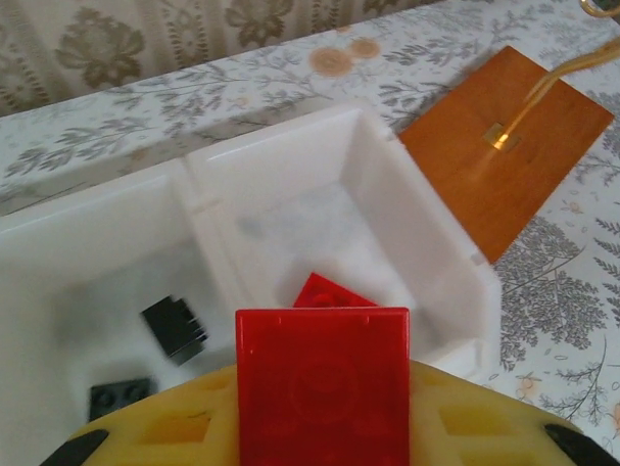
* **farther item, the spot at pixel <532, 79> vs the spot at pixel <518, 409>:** spot at pixel <532, 79>
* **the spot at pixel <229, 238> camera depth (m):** 0.203
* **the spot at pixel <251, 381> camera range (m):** 0.073
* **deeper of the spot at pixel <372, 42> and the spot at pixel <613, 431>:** spot at pixel <372, 42>
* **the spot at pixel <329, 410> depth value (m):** 0.075
